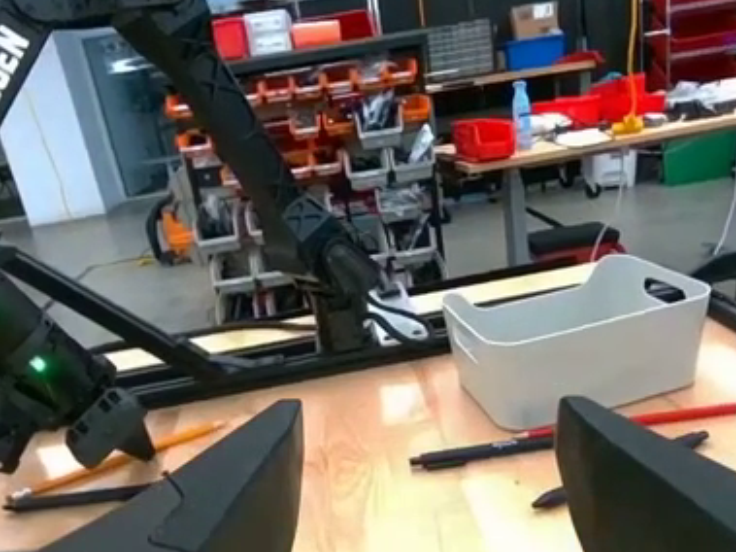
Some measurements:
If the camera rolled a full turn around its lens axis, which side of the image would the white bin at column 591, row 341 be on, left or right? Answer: right
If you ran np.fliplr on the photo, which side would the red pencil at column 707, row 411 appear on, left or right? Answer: left
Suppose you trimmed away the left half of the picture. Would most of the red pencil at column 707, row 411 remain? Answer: yes
